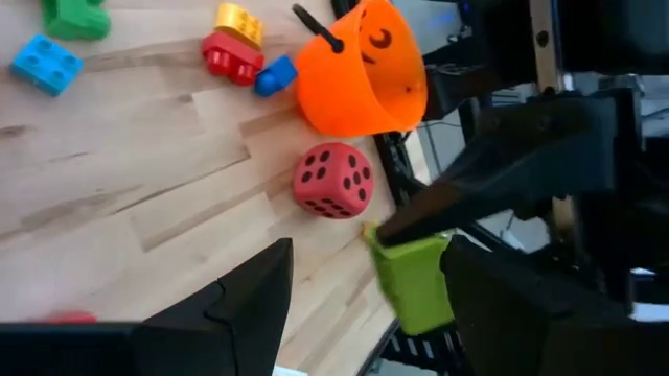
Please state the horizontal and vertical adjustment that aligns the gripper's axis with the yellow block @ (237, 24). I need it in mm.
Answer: To line the gripper up with the yellow block @ (237, 24) in its own frame, it should move 129 mm to the left and 105 mm up.
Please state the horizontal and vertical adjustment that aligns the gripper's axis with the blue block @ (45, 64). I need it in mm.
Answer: The alignment correction needed for the blue block @ (45, 64) in the tool frame is 232 mm to the left and 59 mm up.
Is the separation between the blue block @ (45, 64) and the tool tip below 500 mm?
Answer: Yes
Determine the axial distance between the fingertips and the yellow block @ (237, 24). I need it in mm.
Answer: The fingertips would come level with the yellow block @ (237, 24) after a forward move of 344 mm.
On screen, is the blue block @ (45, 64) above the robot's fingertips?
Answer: Yes.
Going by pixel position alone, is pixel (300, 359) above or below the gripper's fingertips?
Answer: In the camera image, pixel (300, 359) is below the gripper's fingertips.
